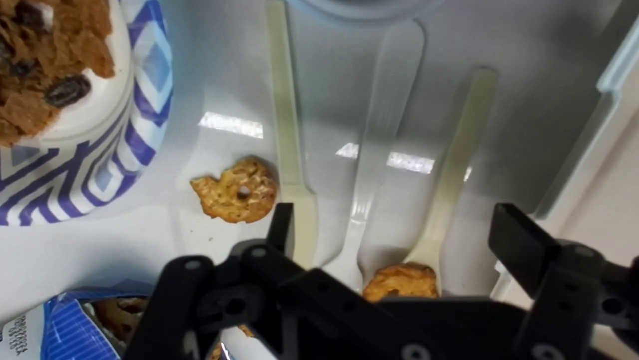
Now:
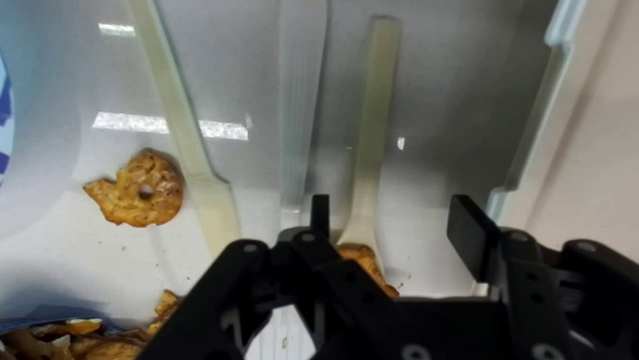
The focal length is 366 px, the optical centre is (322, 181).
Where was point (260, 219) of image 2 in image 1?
[335, 229]
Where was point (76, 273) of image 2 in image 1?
[164, 255]
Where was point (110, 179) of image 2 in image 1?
[214, 177]
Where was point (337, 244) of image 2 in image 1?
[403, 262]
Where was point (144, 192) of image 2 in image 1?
[241, 192]
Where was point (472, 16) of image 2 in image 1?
[563, 75]
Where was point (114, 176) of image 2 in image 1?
[218, 175]
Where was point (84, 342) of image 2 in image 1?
hidden
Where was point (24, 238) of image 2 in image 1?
[128, 219]
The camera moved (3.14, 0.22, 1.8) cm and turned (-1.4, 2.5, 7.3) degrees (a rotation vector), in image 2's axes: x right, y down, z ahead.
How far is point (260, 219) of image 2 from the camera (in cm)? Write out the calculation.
In image 1: (335, 229)
Lens distortion: small
With the camera's turn undone = (335, 229) rotated by (1.4, -2.5, -7.3) degrees = (324, 219)
Parallax in x = 324 − 260 = 64 px
Pixels from centre = 324 − 322 = 2 px
Depth = (focal length × move right − pixels from centre × move ahead) ÷ parallax = (366 × 3.14 − 2 × 1.8) ÷ 64 = (1149.24 − 3.6) ÷ 64 = 1145.64 ÷ 64 = 17.9 cm
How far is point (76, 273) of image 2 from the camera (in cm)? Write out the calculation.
In image 1: (164, 255)
Lens distortion: small
With the camera's turn undone = (164, 255) rotated by (1.4, -2.5, -7.3) degrees = (156, 268)
Parallax in x = 156 − 76 = 80 px
Pixels from centre = 156 − 322 = -166 px
Depth = (focal length × move right − pixels from centre × move ahead) ÷ parallax = (366 × 3.14 − (-166) × 1.8) ÷ 80 = (1149.24 − (-298.8)) ÷ 80 = 1448.04 ÷ 80 = 18.1 cm
